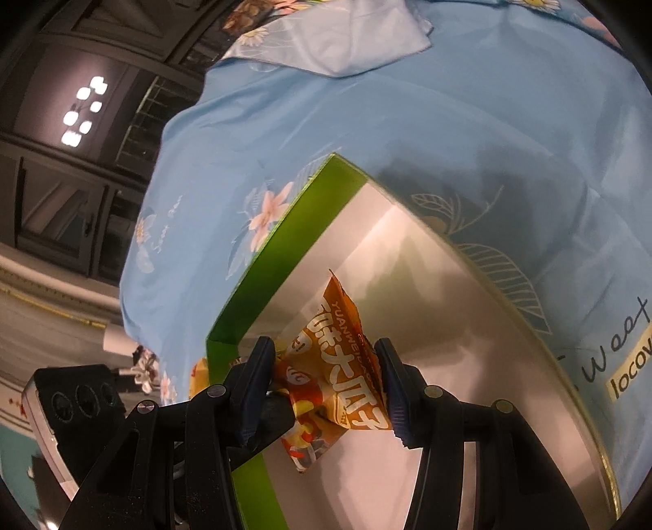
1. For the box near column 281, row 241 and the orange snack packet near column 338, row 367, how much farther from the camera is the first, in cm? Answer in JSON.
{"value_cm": 7.5}
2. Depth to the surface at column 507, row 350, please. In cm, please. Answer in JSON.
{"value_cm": 10.4}
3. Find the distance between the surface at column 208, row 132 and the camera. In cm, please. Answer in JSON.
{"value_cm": 42.2}
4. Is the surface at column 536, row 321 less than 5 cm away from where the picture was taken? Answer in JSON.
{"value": false}
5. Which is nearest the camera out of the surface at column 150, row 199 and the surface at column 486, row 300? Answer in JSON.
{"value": "surface at column 486, row 300"}
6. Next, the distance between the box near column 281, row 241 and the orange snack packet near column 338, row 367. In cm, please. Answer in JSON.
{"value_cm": 10.5}
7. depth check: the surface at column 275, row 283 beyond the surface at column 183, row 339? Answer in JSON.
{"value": false}
